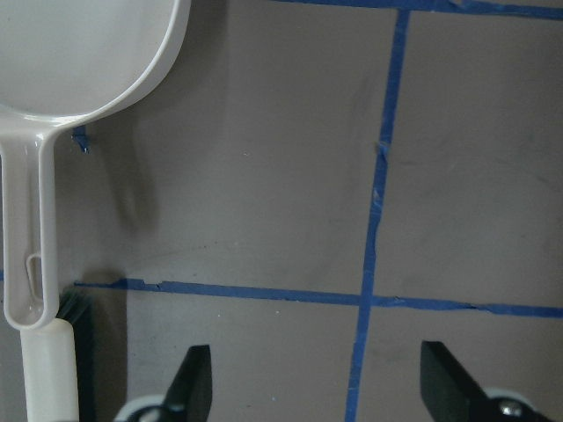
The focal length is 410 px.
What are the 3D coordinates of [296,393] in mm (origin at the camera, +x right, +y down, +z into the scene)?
(13, 182, 408)

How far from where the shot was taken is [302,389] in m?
0.41

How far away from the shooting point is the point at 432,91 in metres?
0.35

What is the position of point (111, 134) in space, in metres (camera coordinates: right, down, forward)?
(-0.153, -0.068, 0.363)

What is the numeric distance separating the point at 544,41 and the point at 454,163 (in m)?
0.12

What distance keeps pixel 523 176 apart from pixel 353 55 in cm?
18.5

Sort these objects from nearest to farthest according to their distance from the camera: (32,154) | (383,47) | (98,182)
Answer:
(32,154), (383,47), (98,182)

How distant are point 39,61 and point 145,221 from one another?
16.3cm

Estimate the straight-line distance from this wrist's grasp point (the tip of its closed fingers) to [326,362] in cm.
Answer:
25.9

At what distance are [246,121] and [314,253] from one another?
5.29 inches

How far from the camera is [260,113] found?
35.7cm

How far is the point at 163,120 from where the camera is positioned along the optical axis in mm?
360

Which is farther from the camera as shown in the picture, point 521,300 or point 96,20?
point 521,300

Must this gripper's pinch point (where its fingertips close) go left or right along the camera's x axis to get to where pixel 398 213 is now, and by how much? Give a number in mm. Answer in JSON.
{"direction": "right", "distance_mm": 93}

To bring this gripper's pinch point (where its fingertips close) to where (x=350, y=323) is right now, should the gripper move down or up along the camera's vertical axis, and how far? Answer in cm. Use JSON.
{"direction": "down", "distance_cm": 5.0}

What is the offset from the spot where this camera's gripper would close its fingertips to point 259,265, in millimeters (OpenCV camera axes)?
(-34, -7, 223)

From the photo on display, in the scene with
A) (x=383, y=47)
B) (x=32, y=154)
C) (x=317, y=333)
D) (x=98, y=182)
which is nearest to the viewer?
(x=32, y=154)

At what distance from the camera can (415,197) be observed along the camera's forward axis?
36.7cm

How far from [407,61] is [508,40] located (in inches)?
3.36

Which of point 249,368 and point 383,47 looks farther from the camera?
point 249,368

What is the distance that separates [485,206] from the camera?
36.8 cm

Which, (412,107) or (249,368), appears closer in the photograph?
(412,107)

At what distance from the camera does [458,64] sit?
34.1cm

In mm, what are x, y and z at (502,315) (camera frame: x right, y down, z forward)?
(209, 99, 388)

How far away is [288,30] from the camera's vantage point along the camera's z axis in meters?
0.34

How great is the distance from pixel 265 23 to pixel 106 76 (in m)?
0.14

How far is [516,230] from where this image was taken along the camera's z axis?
37.2 centimetres
